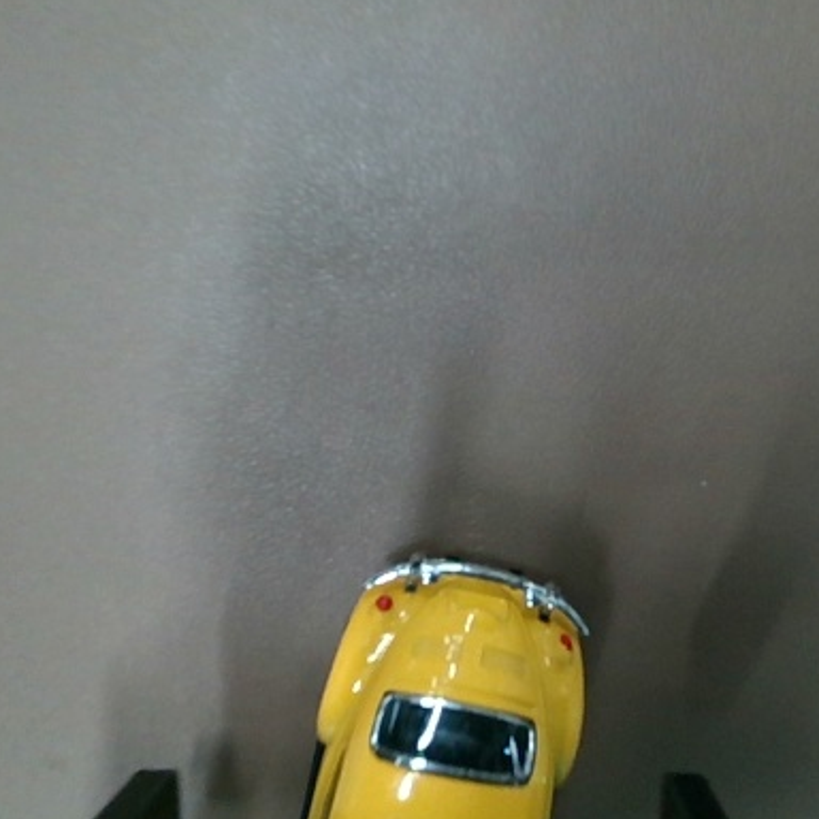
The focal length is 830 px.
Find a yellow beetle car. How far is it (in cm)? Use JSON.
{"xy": [453, 698], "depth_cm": 12.5}
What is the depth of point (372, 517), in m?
0.151
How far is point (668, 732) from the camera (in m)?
0.159
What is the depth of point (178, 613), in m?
0.154
